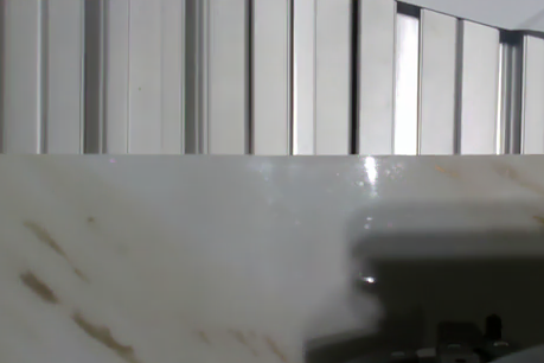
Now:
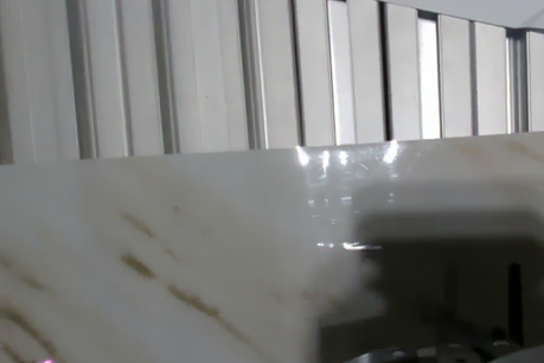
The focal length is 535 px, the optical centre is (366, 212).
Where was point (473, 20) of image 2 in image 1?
[461, 18]
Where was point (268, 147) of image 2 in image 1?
[209, 153]
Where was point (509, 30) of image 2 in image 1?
[503, 32]
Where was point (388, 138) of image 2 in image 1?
[353, 151]
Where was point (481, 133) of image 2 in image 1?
[464, 152]
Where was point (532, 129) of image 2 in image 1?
[525, 151]
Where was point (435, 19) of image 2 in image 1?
[417, 15]
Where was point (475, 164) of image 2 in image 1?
[456, 188]
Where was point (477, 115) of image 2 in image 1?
[460, 130]
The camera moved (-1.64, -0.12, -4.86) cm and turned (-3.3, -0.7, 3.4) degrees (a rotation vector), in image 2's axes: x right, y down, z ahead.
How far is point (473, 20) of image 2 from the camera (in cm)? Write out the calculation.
Match in image 1: (461, 18)
Lens distortion: small
Without the rotation = (461, 18) rotated by (3.3, 0.7, -3.4) degrees = (457, -24)
Shift in y = -24 - 20 = -44 px
Pixels from centre = -24 - 212 = -236 px
Depth = (focal length * move down - pixels from centre * move ahead) / shift = (535 * (-0.12) - (-236) * (-4.86)) / (-44) = (-64.2 - 1146.96) / (-44) = -1211.16 / (-44) = 27.5 cm
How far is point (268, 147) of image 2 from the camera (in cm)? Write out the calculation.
Match in image 1: (209, 153)
Lens distortion: small
Without the rotation = (209, 153) rotated by (3.3, 0.7, -3.4) degrees = (211, 131)
Shift in x = 211 - 268 = -57 px
Pixels from centre = 211 - 366 = -155 px
Depth = (focal length * move right - pixels from centre * move ahead) / shift = (535 * (-1.64) - (-155) * (-4.86)) / (-57) = (-877.4 - 753.3) / (-57) = -1630.7 / (-57) = 28.6 cm
